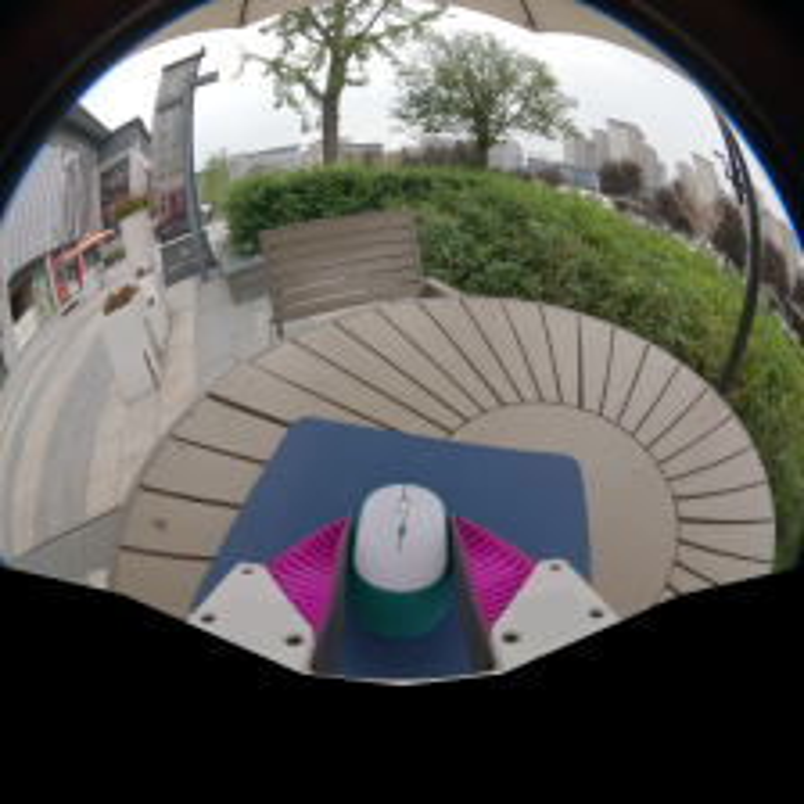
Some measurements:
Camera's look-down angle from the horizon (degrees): 40
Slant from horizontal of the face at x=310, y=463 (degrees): 2
